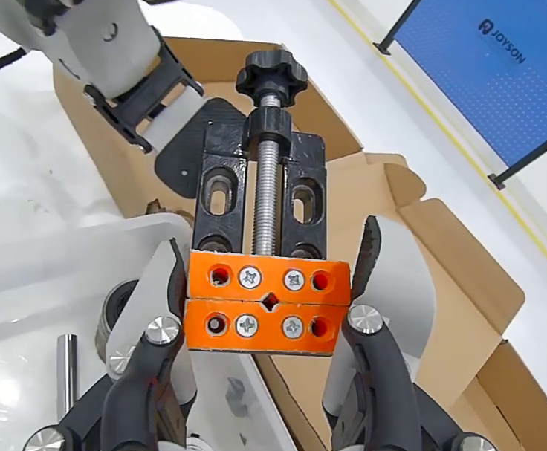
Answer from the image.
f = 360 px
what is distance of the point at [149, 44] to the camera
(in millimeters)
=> The depth is 171 mm.
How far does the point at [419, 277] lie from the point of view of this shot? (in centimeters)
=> It's roughly 9.9 cm from the lens.
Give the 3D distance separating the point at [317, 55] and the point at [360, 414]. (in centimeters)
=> The distance is about 263.1 cm.
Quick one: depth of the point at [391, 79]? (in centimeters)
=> Approximately 279.6 cm.
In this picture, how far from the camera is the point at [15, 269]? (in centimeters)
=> The point at [15, 269] sits about 21.9 cm away.
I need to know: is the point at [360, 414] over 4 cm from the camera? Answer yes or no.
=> yes
